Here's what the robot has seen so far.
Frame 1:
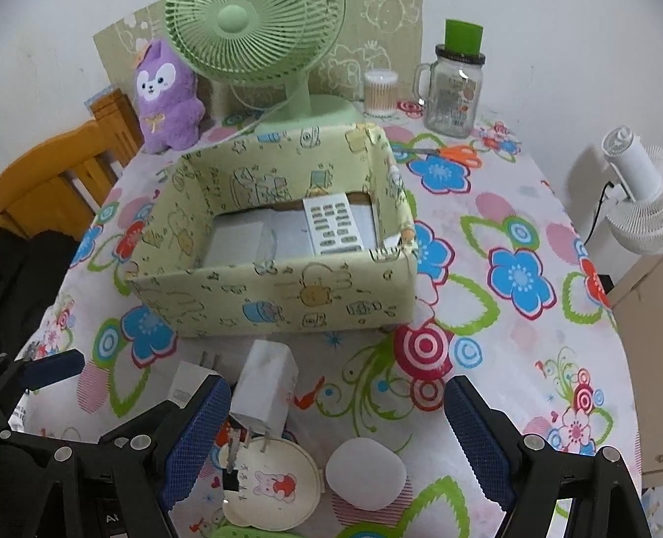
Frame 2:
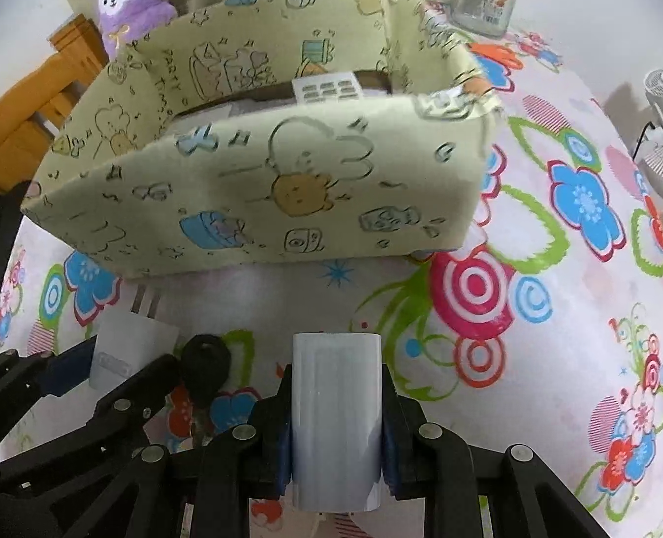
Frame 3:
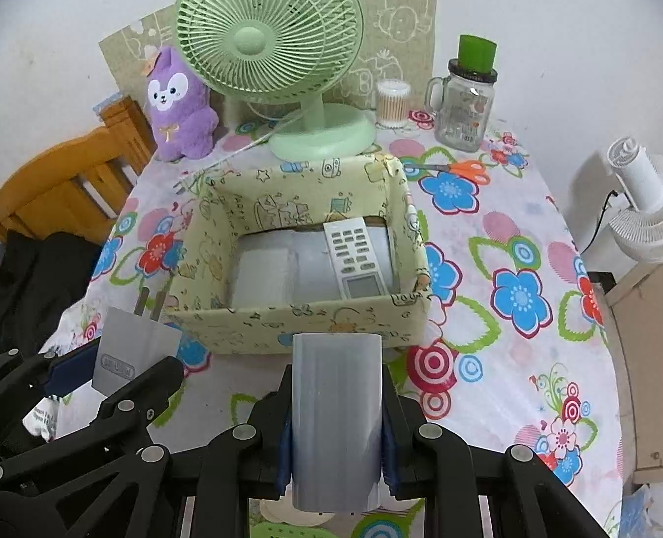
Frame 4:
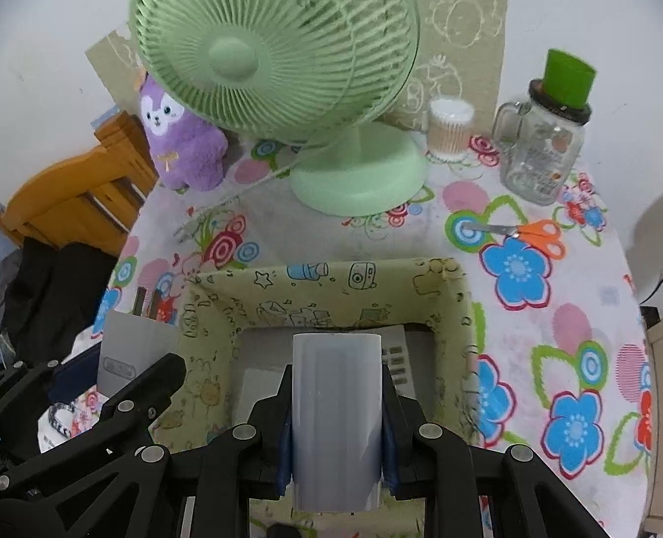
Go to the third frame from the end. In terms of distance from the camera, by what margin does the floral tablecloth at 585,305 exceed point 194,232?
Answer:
0.8in
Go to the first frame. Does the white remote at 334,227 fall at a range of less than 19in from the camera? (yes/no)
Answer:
yes
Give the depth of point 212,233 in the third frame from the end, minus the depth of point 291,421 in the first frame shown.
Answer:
-3.4in
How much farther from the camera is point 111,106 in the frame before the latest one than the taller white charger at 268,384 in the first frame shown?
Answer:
9.1in
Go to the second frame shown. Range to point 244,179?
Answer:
3.5in
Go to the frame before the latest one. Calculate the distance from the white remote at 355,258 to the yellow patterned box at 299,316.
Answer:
4.5in
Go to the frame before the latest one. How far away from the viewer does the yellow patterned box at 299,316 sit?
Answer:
7.8in
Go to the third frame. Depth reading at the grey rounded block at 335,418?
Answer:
3.0in
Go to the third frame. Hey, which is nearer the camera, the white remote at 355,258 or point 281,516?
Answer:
point 281,516
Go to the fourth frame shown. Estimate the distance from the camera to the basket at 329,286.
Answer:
7.8in
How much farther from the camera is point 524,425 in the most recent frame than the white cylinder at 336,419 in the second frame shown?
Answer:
4.6in
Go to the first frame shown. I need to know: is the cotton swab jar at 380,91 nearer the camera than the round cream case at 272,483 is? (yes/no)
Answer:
no
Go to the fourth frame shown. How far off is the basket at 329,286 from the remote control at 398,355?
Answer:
3.1in
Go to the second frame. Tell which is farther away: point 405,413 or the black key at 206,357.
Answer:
the black key at 206,357
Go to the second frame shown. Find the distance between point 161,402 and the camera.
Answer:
4.2in
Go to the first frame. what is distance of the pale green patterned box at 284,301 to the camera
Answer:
7.6in
